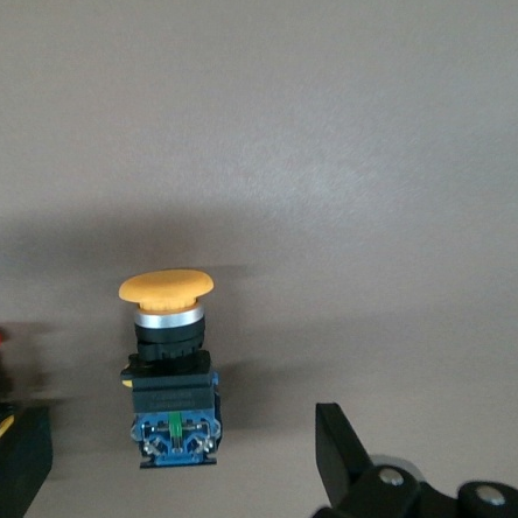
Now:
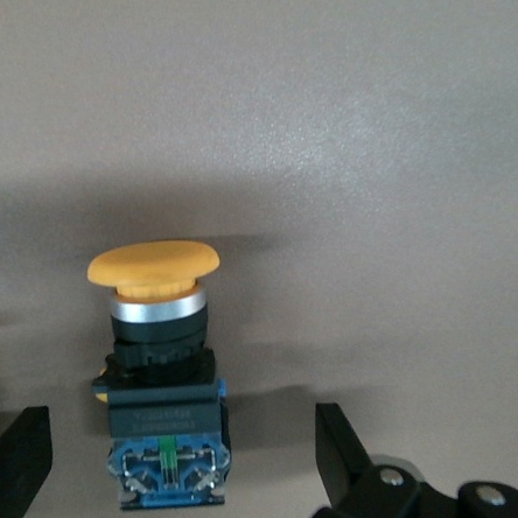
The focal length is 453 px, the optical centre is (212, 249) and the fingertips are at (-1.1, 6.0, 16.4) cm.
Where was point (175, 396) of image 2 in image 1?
[180, 382]
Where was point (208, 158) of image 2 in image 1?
[209, 197]
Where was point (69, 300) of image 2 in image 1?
[102, 312]
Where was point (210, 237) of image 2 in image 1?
[207, 266]
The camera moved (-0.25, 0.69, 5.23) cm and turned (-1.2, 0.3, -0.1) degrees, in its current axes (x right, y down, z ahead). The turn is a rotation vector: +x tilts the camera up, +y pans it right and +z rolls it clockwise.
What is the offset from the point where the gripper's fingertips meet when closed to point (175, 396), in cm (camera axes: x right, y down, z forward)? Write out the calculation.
Match in image 1: (180, 382)
Lens distortion: small
Corrected for the turn = (180, 382) rotated by (1.2, -0.3, 0.1) degrees = (178, 372)
Disparity in y = 372 − 396 = -24 px
Pixels from centre = 372 − 249 = 123 px
Depth = (focal length × move down − pixels from centre × move ahead) / disparity = (453 × 0.69 − 123 × 5.23) / (-24) = (312.57 − 643.29) / (-24) = -330.72 / (-24) = 13.8 cm
Right of the camera = (x − centre x) × depth / focal length = (175 − 212) × 13.8 / 453 = -1.1 cm
Down from the camera = (y − centre y) × depth / focal length = (396 − 249) × 13.8 / 453 = 4.5 cm
From the fingertips = (right, down, depth) − fingertips = (-1.1, 4.5, 13.8) − (-1.1, 6.0, 16.4) = (0.0, -1.5, -2.6) cm
Between the fingers? maybe
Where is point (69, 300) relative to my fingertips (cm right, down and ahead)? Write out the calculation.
Match in image 1: (102, 312)
Lens distortion: small
Corrected for the turn = (102, 312) rotated by (1.2, -0.3, 0.1) degrees = (100, 302)
Disparity in x = 100 − 69 = 31 px
Pixels from centre = 100 − 212 = -112 px
Depth = (focal length × move right − pixels from centre × move ahead) / disparity = (453 × (-0.25) − (-112) × 5.23) / 31 = (-113.25 − (-585.76)) / 31 = 472.51 / 31 = 15.2 cm
Right of the camera = (x − centre x) × depth / focal length = (69 − 212) × 15.2 / 453 = -4.8 cm
Down from the camera = (y − centre y) × depth / focal length = (300 − 249) × 15.2 / 453 = 1.7 cm
From the fingertips = (right, down, depth) − fingertips = (-4.8, 1.7, 15.2) − (-1.1, 6.0, 16.4) = (-3.7, -4.3, -1.2) cm
Between the fingers? no
